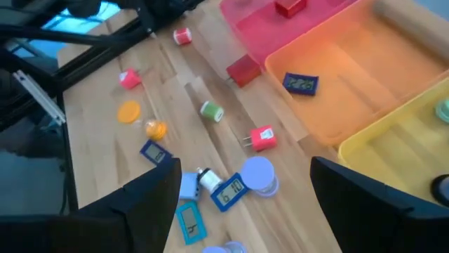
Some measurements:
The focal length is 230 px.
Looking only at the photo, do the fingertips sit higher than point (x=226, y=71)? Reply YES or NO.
NO.

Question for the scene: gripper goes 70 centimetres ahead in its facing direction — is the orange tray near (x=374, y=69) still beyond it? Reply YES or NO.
NO

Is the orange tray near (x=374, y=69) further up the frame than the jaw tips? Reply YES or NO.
YES.

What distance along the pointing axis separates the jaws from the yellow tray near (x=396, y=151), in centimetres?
Roughly 21.6 centimetres.

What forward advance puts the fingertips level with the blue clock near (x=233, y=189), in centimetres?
Around 22.8 centimetres forward.

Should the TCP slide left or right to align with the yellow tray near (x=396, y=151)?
That's right.

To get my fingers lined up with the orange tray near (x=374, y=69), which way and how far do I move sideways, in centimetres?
I'd say 25.4 centimetres right.

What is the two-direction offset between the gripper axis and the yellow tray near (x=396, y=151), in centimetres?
It's 24.9 centimetres right and 10.3 centimetres down in the gripper's frame.

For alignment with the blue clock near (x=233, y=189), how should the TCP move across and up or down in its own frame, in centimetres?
The in-plane displacement from the gripper axis to the blue clock near (x=233, y=189) amounts to 0.3 centimetres left and 18.0 centimetres down.

